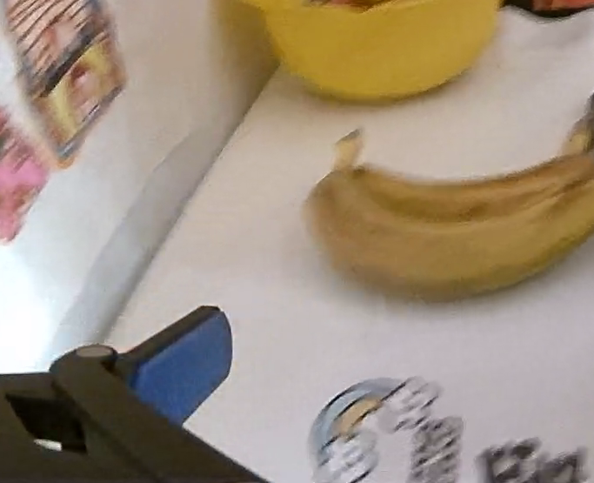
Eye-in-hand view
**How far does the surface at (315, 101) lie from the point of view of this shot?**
47.5 cm

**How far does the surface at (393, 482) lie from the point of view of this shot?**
22.7 cm

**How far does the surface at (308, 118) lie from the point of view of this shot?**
45.5 cm

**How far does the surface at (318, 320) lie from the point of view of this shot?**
30.1 cm

